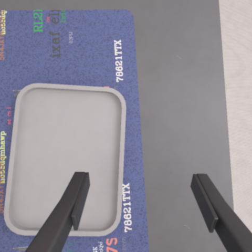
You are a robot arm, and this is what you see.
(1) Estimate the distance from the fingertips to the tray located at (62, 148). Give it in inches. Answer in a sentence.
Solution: The separation between the fingertips and the tray located at (62, 148) measures 5.9 in.
